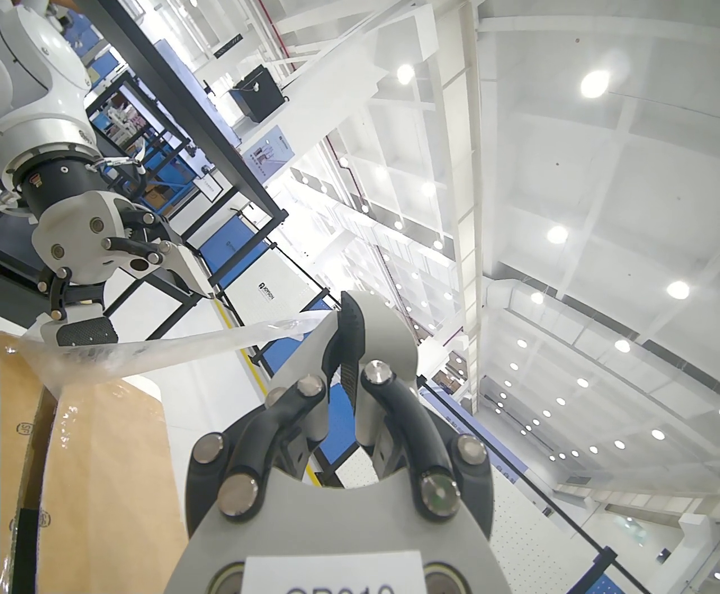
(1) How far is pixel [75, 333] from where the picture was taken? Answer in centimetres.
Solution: 21 centimetres
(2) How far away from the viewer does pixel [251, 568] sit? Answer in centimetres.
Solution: 5 centimetres
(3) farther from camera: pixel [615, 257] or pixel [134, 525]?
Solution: pixel [615, 257]
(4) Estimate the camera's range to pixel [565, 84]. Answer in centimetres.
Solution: 216 centimetres
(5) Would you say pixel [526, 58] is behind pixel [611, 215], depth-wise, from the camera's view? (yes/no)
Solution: no
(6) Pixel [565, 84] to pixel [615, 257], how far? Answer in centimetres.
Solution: 198 centimetres
